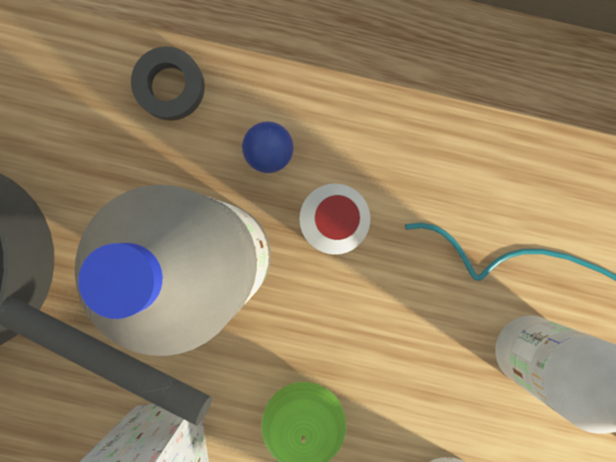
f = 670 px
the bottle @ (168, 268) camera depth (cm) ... 29.0
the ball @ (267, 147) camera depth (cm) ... 53.4
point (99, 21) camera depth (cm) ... 57.7
